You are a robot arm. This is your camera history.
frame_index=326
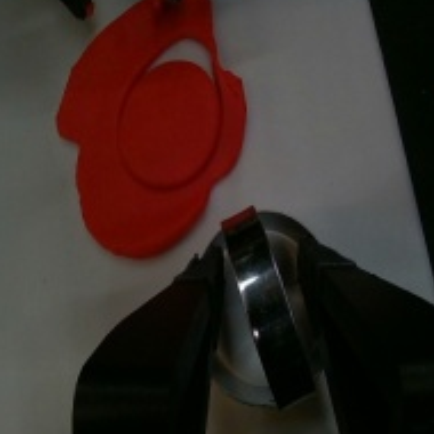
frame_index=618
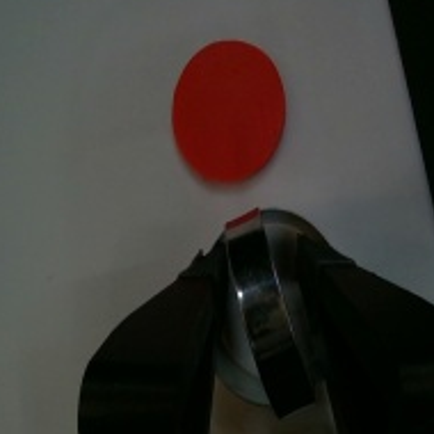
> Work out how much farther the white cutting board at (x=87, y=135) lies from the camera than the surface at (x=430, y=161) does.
1.0 in
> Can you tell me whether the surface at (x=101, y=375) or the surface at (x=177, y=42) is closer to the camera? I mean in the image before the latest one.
the surface at (x=101, y=375)
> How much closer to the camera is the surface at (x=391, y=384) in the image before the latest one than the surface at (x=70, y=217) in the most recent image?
3.7 in
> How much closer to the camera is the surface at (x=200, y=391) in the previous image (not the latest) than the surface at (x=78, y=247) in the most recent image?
2.0 in
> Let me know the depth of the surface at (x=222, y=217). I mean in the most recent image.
6.0 in
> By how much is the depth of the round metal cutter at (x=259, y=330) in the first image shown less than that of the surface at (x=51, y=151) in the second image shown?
2.6 in
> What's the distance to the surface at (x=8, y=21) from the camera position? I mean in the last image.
7.2 in
